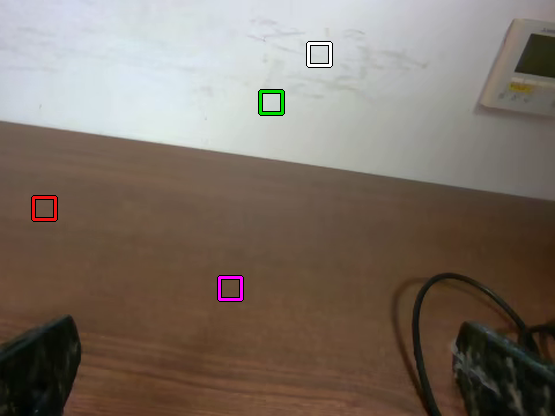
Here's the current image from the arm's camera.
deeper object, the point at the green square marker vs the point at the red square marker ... point at the green square marker
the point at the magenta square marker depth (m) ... 0.353
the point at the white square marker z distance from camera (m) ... 0.558
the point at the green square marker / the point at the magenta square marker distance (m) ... 0.343
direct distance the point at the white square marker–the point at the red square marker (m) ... 0.424
